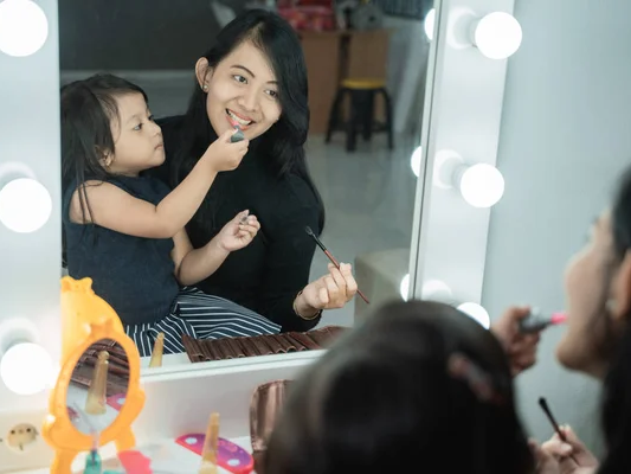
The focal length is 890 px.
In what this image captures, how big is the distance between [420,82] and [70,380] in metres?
0.43

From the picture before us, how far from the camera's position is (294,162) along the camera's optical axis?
0.84 meters

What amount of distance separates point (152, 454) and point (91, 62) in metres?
0.35

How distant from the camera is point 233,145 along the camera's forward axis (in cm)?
82

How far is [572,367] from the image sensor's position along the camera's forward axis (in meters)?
0.61

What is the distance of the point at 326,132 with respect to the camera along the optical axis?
85 cm

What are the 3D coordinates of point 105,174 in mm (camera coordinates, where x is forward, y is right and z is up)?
(770, -182, 54)

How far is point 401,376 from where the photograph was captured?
46 centimetres

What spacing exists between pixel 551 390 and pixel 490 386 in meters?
0.57

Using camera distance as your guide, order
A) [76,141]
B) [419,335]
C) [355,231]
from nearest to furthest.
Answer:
[419,335], [76,141], [355,231]

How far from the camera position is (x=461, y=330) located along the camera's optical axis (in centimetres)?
49

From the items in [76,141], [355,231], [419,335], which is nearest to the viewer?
[419,335]

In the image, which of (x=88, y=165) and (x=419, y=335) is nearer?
(x=419, y=335)

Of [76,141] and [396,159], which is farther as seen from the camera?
[396,159]

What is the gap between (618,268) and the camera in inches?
21.5

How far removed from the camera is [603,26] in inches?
35.5

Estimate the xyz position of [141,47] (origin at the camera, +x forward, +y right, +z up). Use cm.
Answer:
(76, -15, 16)

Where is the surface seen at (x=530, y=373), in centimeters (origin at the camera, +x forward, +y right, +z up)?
(101, 24, -15)

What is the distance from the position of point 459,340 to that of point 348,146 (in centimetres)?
41

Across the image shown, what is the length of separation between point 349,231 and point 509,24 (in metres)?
0.25

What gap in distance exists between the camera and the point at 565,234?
3.15 ft

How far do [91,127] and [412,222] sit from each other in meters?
0.34
